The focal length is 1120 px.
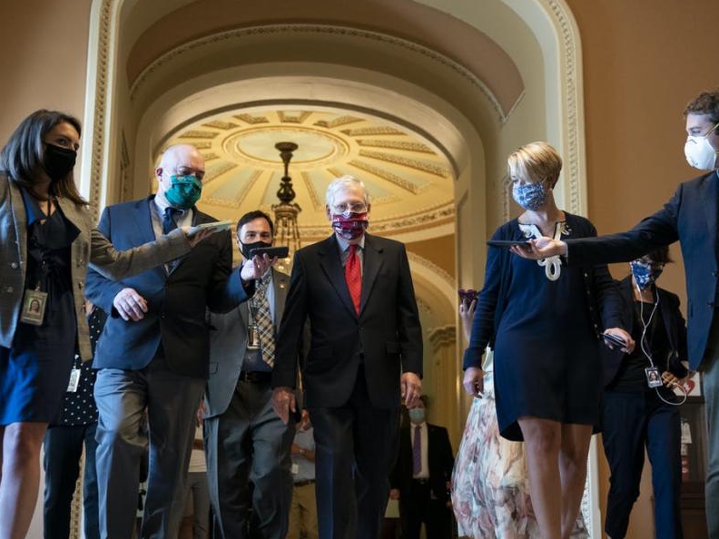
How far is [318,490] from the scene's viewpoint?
382 cm

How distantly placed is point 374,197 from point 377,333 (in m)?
10.8

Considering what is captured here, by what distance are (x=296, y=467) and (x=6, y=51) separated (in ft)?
10.1

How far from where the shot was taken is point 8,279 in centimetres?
312

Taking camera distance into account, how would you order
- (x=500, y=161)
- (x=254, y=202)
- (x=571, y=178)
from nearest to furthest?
(x=571, y=178), (x=500, y=161), (x=254, y=202)

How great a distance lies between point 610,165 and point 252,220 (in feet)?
7.95

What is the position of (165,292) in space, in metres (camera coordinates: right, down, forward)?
(-0.63, 0.08, 3.73)

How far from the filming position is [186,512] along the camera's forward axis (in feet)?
24.1

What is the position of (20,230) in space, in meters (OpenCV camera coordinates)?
(-0.93, -0.11, 3.15)

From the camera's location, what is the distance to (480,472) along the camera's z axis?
5.03 metres

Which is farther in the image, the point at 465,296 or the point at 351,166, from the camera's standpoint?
the point at 351,166

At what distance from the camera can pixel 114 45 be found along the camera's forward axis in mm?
6128

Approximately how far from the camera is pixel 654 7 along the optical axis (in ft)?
21.5

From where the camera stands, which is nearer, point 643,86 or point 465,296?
point 465,296

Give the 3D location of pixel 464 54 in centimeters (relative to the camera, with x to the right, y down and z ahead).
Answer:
(76, -155, 804)

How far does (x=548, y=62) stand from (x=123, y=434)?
13.1 feet

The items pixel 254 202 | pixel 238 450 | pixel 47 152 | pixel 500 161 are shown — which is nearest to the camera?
pixel 47 152

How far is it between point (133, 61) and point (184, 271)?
412 cm

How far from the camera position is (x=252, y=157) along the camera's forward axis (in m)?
13.7

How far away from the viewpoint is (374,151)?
1325 centimetres

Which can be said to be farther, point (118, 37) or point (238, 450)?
point (118, 37)

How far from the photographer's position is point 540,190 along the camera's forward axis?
11.3 ft

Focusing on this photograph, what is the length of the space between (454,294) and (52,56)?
9.04m
